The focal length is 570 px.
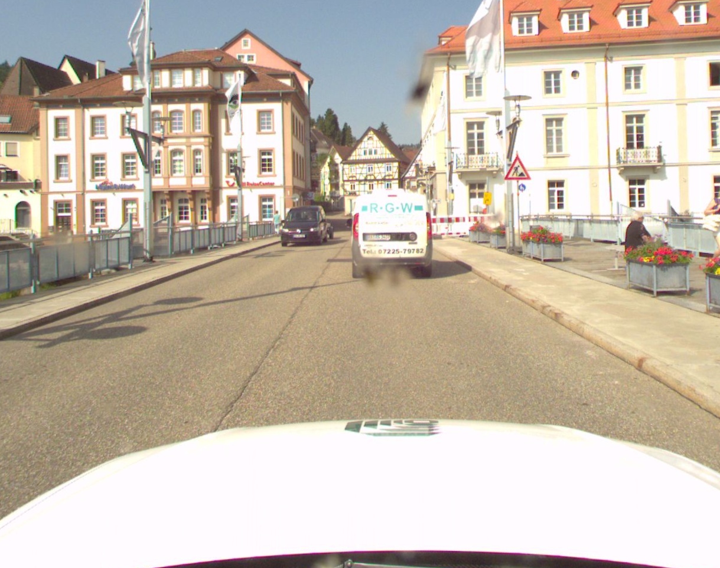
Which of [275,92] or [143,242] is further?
[275,92]

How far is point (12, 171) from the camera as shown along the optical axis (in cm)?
5618

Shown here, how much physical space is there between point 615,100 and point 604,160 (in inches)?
133

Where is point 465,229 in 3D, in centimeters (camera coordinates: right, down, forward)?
(516, -267, 2766)

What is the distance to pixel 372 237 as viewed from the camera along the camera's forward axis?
1220 centimetres

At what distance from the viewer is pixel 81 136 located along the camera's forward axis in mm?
43650

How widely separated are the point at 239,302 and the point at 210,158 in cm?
3570

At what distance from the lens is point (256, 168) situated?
141ft

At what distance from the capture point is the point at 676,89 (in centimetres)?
3007

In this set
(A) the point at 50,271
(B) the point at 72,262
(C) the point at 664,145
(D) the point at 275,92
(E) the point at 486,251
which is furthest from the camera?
(D) the point at 275,92

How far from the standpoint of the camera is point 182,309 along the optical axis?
9.17 meters

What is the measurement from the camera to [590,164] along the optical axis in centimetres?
3142

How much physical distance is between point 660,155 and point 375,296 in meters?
27.1

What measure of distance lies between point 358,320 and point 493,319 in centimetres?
178

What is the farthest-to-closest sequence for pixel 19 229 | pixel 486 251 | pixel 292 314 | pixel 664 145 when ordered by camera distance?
pixel 19 229 → pixel 664 145 → pixel 486 251 → pixel 292 314

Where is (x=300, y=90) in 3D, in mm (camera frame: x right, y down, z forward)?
(-5359, -17448, 50653)

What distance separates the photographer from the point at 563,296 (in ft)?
28.8

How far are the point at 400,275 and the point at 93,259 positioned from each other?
23.4 ft

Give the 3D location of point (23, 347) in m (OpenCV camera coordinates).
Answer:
(-3.87, 0.68, 6.97)

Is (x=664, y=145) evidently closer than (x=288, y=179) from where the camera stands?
Yes

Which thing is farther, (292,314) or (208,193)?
(208,193)

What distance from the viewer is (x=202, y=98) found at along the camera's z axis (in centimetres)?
4175

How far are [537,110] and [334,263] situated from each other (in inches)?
847
